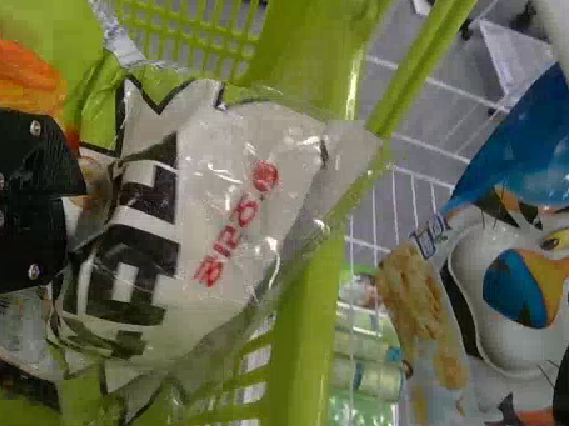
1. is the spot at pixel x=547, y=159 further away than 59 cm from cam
No.
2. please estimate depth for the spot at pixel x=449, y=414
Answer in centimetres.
35.9
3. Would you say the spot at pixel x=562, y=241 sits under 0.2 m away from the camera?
No.
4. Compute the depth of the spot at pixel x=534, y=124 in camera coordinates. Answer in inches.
14.1
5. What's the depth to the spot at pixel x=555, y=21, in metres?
0.196
